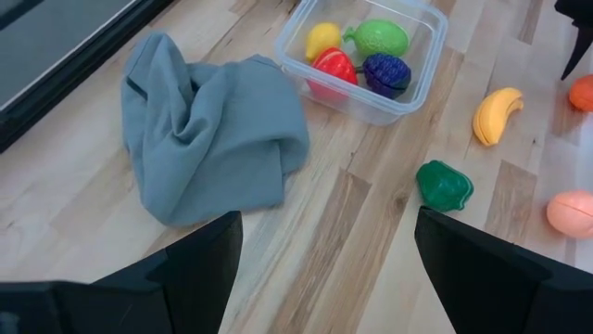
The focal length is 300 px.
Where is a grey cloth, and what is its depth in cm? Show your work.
Pixel: (217, 135)
Endpoints: (124, 139), (300, 99)
Size in pixels = √((300 - 124)² + (139 - 99)²) = 180 px
Physical size ≈ 18.5 cm
Depth = focal length · physical size / size in pixels = 300 · 18.5 / 180 = 30.8 cm
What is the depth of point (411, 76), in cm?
38.5
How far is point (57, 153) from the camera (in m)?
0.316
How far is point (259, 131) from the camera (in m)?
0.295
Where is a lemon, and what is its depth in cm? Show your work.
Pixel: (324, 38)
Endpoints: (306, 47), (339, 29)
Size in pixels = √((339 - 306)² + (47 - 29)²) = 38 px
Physical size ≈ 4.7 cm
Depth = focal length · physical size / size in pixels = 300 · 4.7 / 38 = 37.1 cm
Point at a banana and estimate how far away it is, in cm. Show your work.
Pixel: (503, 102)
Endpoints: (482, 103), (507, 121)
Size in pixels = √((507 - 482)² + (121 - 103)²) = 31 px
Physical size ≈ 3.6 cm
Depth = focal length · physical size / size in pixels = 300 · 3.6 / 31 = 34.8 cm
